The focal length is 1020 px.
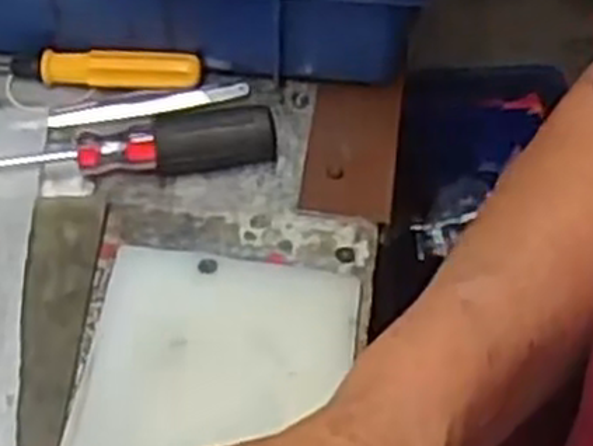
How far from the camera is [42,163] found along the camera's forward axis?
1.382 feet

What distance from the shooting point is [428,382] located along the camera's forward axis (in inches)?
10.54

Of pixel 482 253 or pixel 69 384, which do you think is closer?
pixel 482 253

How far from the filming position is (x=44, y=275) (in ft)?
1.300

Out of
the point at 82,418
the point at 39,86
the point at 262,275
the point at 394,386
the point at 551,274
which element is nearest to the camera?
the point at 394,386

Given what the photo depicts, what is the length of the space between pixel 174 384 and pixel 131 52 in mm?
161

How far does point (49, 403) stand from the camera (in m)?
0.362

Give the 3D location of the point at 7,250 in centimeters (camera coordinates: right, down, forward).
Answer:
(-10.7, 1.0, 39.3)

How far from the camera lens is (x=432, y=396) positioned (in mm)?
265

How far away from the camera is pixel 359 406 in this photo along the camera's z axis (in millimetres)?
258

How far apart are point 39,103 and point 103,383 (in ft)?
0.490

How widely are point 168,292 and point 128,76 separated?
11.6 centimetres

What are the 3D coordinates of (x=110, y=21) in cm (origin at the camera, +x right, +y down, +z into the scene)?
(-8.0, -8.7, 44.0)

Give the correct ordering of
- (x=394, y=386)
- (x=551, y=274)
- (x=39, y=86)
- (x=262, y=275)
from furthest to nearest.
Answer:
(x=39, y=86), (x=262, y=275), (x=551, y=274), (x=394, y=386)

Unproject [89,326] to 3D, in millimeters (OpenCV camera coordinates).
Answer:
(-75, 37, 384)

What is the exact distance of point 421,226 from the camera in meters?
1.182

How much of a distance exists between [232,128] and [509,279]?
15.7cm

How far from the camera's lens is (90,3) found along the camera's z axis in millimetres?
429

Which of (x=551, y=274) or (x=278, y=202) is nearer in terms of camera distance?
(x=551, y=274)

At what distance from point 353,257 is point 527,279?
0.368 feet

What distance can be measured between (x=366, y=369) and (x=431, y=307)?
0.106 feet

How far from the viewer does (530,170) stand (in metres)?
0.347

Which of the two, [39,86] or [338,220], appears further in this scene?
[39,86]
